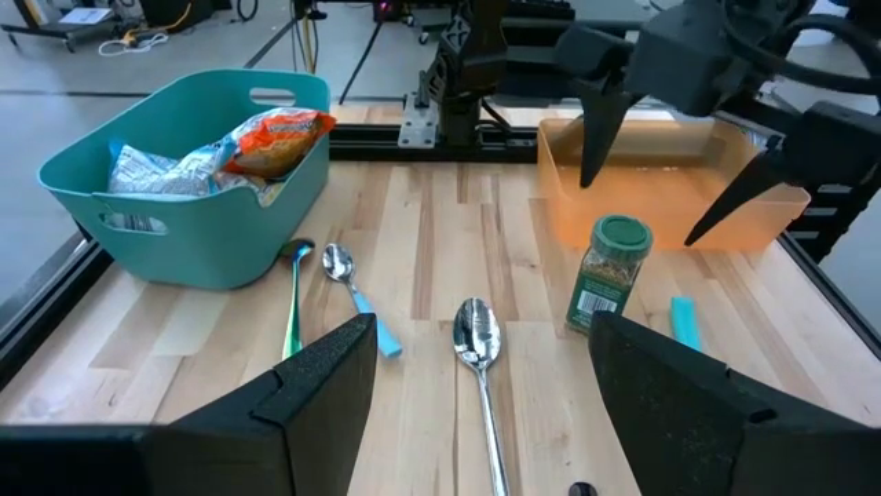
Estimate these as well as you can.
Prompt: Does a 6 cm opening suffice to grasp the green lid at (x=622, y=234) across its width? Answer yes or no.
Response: Yes.

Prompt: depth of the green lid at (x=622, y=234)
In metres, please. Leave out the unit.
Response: 0.334

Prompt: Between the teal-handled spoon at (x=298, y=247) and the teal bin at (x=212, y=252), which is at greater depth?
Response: teal-handled spoon

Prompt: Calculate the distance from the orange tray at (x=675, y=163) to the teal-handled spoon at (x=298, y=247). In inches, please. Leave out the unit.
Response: 19.4

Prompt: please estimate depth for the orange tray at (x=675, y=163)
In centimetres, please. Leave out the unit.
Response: 59.5

